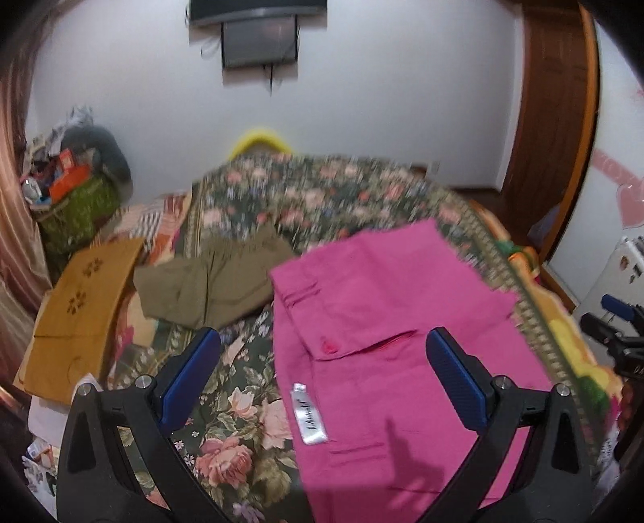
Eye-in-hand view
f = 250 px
Is the point at column 365, row 81 nearer than 2 m to the camera or not?
1. Yes
2. No
1
Estimate how far from the lens the point at column 529, row 320 is.
1. 0.293 m
2. 0.195 m
3. 0.662 m
4. 0.440 m
1
What depth does the camera see the point at column 162, row 88 at?
1. 0.893 m
2. 1.269 m
3. 0.629 m
4. 1.801 m
1
the depth at the point at column 340, row 122?
1. 2.042 m
2. 1.320 m
3. 3.159 m
2
what depth is the point at column 333, row 281 at
1. 0.333 m
2. 0.569 m
1
Can you tell how far the point at column 369, row 98 is from the camera?
1. 1.247 m
2. 0.438 m
3. 0.739 m
1
Could you check if the point at column 421, row 72 is closer to the camera than 0.6 m?
1. Yes
2. No
2
How far is it from the point at column 333, row 281 over to the point at column 529, row 320?
1. 0.333 m
2. 0.467 m
1
